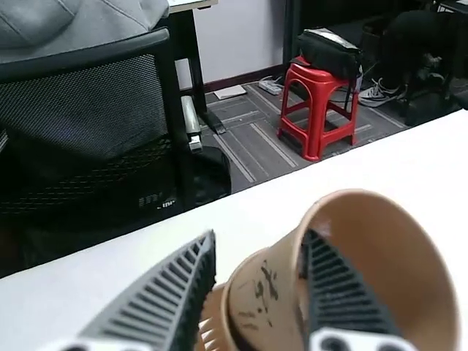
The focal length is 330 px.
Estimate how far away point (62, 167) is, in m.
0.708
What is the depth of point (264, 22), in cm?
236.4
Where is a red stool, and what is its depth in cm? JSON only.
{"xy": [319, 83], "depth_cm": 160.7}
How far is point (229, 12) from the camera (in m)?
2.229
